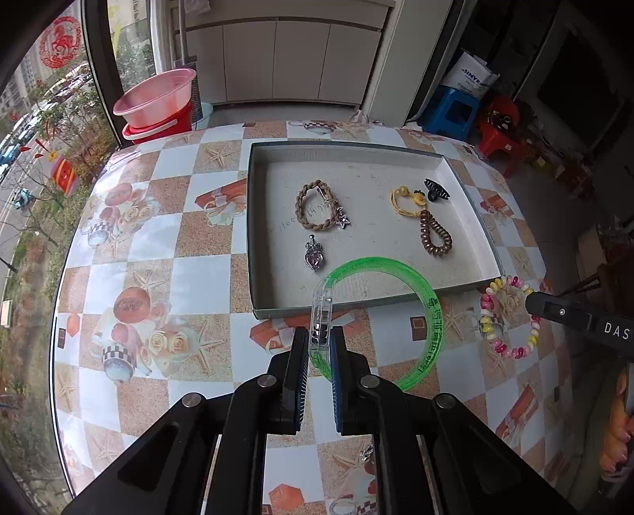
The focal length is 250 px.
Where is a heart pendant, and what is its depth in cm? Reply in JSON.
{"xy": [314, 256], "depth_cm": 24.0}
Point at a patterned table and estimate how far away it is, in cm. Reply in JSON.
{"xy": [197, 277], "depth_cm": 22.5}
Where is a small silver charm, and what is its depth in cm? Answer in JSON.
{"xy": [367, 452], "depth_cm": 17.6}
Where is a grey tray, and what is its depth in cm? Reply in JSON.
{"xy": [357, 305], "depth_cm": 21.0}
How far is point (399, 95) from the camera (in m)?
1.134
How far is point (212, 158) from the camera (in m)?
0.290
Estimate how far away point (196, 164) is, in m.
0.283
